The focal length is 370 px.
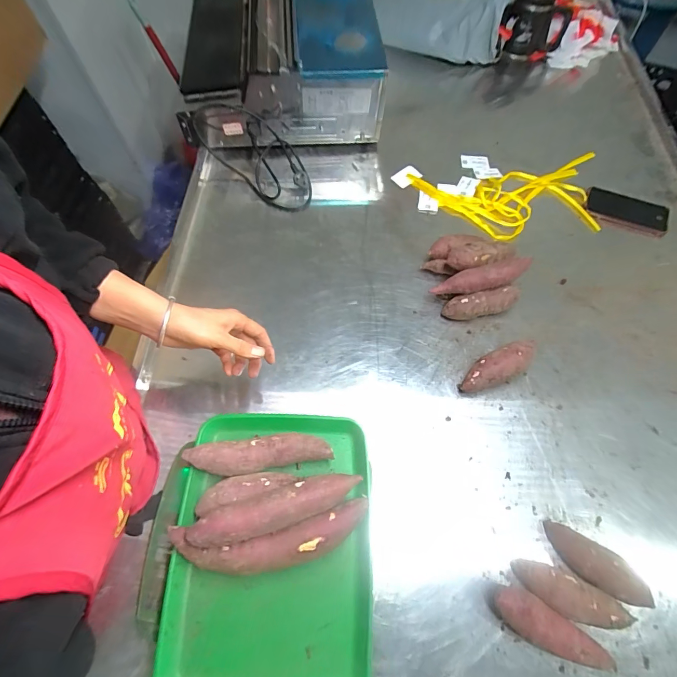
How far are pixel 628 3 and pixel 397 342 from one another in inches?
53.97

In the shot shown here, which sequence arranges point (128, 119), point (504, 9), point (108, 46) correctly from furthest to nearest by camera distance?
point (128, 119), point (108, 46), point (504, 9)

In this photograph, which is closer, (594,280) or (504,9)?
(594,280)

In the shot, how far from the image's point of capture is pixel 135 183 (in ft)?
4.22

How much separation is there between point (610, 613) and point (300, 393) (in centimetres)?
49.8

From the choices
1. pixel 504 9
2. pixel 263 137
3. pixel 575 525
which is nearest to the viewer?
pixel 575 525

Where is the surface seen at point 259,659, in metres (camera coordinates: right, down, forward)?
(-0.083, 0.335, 0.388)

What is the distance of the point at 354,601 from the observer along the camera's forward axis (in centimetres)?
41.3

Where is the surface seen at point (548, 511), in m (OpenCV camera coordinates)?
(0.306, 0.252, 0.541)

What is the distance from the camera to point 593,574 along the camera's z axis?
1.568 ft

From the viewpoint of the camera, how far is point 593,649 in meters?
0.45

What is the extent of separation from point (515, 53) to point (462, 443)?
3.508 ft

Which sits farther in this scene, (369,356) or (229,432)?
(369,356)

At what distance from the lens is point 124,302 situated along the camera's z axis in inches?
16.42

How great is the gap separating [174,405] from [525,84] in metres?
1.27

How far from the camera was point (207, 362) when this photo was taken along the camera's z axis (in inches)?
25.35

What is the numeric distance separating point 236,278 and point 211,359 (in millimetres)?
164

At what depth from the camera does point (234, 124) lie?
30.42 inches

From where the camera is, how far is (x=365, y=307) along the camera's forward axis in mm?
695

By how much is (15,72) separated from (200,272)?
0.58 meters

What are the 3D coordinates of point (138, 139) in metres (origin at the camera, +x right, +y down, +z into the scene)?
(-0.788, -0.784, 1.466)

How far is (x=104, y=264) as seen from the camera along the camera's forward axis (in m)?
0.41

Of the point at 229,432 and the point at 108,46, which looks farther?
the point at 108,46
